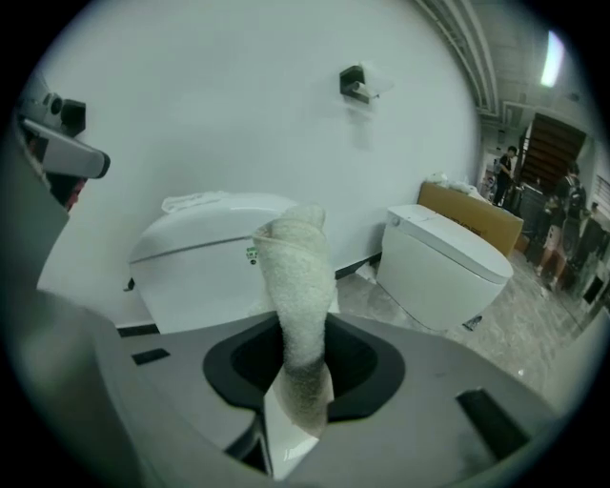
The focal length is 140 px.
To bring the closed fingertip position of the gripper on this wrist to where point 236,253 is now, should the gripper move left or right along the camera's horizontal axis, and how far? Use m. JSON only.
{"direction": "left", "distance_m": 0.110}

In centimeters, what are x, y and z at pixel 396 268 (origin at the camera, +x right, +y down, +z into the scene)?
(52.6, 16.5, 73.9)

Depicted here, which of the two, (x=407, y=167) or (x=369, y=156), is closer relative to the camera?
(x=369, y=156)

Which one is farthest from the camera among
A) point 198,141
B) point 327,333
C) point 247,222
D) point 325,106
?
point 325,106

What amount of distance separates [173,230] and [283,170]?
44.0 centimetres

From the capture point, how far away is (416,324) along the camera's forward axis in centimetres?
62.7

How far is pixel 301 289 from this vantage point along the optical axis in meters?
0.090

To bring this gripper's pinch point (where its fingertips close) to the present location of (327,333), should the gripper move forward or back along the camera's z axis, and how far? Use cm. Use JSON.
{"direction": "back", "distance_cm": 1.9}

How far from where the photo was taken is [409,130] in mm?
675

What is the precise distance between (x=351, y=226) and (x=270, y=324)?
31.25 inches

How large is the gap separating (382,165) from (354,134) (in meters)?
0.268

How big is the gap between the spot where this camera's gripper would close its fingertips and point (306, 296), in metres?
0.025

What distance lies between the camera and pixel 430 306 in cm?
56.1

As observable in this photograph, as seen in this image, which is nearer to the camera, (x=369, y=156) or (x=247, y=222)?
(x=247, y=222)

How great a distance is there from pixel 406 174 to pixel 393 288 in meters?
0.774

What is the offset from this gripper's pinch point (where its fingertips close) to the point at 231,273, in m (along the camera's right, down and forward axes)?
(-0.126, 0.007, 0.130)

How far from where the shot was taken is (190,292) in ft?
0.693

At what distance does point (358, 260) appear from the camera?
99.5 centimetres

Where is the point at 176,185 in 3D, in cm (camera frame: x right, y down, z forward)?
(-44.1, -18.6, 37.7)

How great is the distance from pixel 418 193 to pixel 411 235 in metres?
0.691

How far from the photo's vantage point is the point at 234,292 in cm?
24.7

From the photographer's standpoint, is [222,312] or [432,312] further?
[432,312]

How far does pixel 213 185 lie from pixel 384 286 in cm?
107.2

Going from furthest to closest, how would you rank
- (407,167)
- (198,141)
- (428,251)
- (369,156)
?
(407,167) → (369,156) → (428,251) → (198,141)

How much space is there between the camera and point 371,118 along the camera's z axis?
0.551 metres

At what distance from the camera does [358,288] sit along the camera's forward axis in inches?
35.29

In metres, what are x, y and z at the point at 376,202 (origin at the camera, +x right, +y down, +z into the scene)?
(0.431, -0.227, 0.814)
